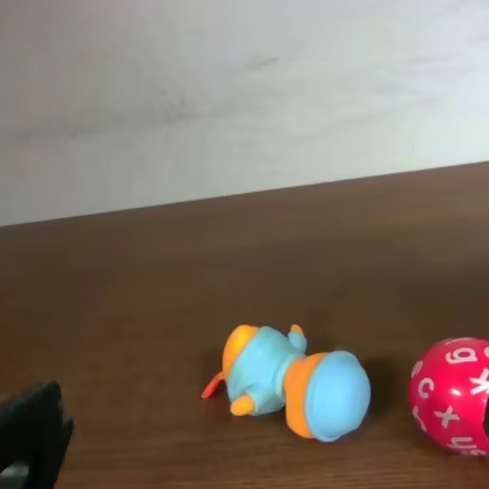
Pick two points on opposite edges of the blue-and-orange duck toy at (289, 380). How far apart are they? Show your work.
Real size: about 10.2 cm
Edges: (224, 350), (362, 415)
Size in the image = sqrt((362 - 224)^2 + (415 - 350)^2) = 153 px
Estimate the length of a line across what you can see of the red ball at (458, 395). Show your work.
Real size: about 6.3 cm
Edges: (436, 441), (486, 341)
Size in the image = sqrt((486 - 436)^2 + (441 - 341)^2) = 112 px
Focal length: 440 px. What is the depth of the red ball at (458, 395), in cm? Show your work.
Depth = focal length * real size / size in the image = 440 * 6.3 / 112 = 24.8 cm
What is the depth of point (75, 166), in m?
0.615
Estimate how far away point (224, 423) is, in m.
0.296
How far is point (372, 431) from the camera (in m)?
0.273
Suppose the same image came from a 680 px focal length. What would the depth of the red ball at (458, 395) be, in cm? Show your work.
Depth = focal length * real size / size in the image = 680 * 6.3 / 112 = 38.2 cm
